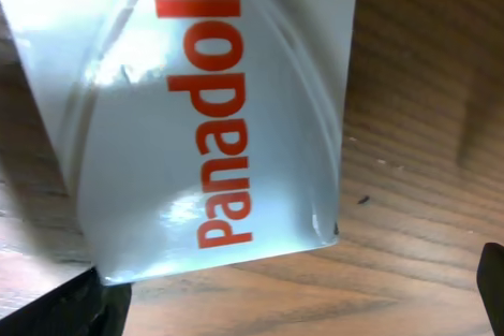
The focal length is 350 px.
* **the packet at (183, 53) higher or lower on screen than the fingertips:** higher
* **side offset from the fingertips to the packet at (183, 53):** left by 1.9 cm
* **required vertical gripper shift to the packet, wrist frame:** up by 6.2 cm
